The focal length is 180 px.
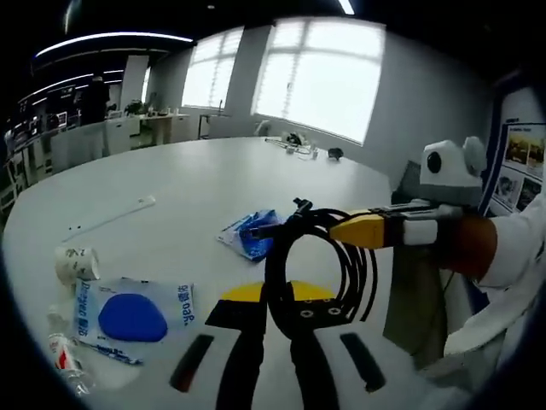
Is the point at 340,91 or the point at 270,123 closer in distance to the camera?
the point at 340,91

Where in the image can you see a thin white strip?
[111,218]

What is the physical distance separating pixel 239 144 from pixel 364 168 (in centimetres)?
104.0

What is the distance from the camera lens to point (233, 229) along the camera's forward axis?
38.2 centimetres

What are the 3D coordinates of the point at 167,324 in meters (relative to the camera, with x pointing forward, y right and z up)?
(0.160, -0.143, -0.157)

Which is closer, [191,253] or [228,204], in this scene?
[191,253]

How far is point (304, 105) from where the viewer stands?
7.001ft

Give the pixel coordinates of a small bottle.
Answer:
(66, 359)

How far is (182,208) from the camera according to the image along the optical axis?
15.78 inches

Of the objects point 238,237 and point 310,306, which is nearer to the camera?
point 310,306

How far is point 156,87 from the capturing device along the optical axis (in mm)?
4072

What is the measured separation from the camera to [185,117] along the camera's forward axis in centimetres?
272.5

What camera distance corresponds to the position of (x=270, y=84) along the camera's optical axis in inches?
89.76

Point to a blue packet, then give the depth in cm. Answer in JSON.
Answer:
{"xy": [256, 248], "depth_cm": 33.5}

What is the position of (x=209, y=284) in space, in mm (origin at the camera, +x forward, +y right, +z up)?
(249, -108, -130)

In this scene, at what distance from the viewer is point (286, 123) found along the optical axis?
7.627 feet

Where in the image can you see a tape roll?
(77, 263)

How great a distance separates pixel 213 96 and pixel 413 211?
377.2 centimetres

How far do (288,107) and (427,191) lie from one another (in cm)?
248.7

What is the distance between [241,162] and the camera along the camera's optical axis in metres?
0.796

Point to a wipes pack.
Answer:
(132,315)

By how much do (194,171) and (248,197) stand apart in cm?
25.8

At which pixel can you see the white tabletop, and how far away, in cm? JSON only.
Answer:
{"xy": [196, 184], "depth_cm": 52.6}
